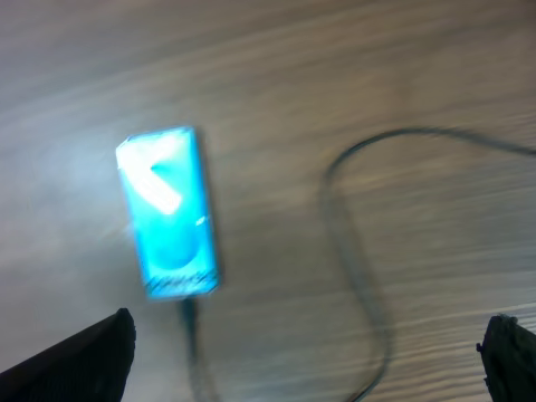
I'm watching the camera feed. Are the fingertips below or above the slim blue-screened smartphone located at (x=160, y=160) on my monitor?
below
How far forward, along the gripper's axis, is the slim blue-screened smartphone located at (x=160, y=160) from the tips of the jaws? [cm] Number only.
23.4
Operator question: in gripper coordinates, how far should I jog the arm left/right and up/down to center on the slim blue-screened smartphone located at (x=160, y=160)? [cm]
13.4 left, 3.0 down
